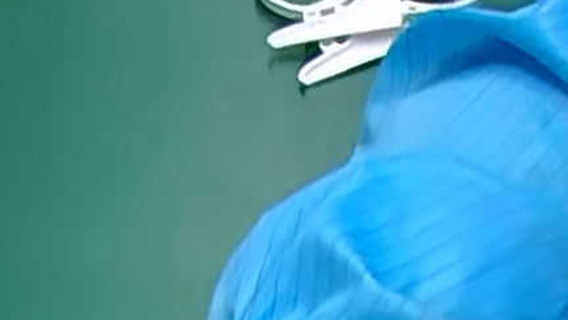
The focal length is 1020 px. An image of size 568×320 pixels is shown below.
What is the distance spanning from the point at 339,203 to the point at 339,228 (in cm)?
1.0

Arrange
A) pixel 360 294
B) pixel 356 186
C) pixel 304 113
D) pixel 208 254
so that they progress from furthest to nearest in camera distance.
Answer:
pixel 304 113 → pixel 208 254 → pixel 356 186 → pixel 360 294

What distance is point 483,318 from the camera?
25.7 cm

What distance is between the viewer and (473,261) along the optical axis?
257mm

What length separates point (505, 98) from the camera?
0.285 meters

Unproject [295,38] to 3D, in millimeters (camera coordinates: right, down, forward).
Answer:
(5, -49, 412)

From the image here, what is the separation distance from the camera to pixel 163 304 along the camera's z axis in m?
0.339

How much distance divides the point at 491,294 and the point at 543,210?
29 millimetres

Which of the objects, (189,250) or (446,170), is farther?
(189,250)

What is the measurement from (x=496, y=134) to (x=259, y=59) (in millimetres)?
161

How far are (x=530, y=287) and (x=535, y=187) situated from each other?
0.027 m

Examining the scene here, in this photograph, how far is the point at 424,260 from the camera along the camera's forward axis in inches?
9.99

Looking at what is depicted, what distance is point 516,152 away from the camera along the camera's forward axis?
27.3 cm

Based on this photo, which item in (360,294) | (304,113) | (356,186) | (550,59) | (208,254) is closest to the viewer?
(360,294)

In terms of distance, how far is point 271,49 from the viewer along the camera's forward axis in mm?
414

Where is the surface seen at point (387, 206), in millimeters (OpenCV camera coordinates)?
(26, 12, 258)

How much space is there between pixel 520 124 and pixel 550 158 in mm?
12

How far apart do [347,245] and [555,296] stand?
0.209ft

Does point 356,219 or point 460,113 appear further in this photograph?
point 460,113

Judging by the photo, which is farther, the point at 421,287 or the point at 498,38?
the point at 498,38

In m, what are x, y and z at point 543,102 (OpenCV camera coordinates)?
(0.073, -0.016, 0.283)

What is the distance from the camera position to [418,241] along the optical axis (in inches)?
10.05

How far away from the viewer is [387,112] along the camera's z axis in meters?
0.334
